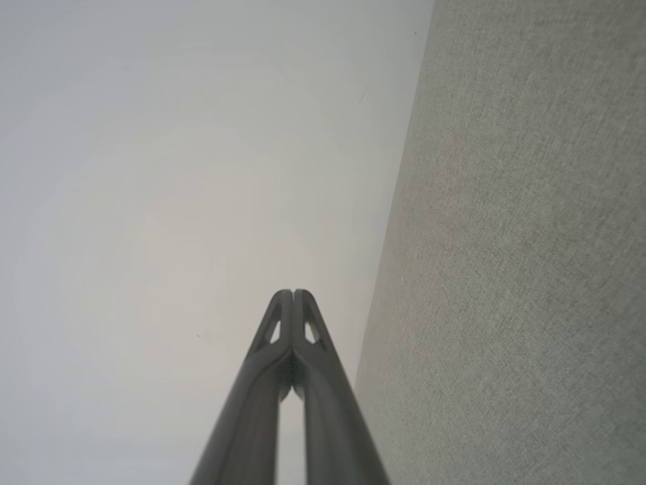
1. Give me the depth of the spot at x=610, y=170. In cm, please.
13.6 centimeters.
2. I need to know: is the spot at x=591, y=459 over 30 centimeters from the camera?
Nope.
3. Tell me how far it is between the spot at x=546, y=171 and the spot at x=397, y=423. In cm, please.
24.8 centimeters.
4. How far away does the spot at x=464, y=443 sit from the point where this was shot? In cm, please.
21.0 centimeters.
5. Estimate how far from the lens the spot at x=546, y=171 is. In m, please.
0.164 meters.
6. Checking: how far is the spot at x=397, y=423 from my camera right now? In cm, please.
30.7 centimeters.
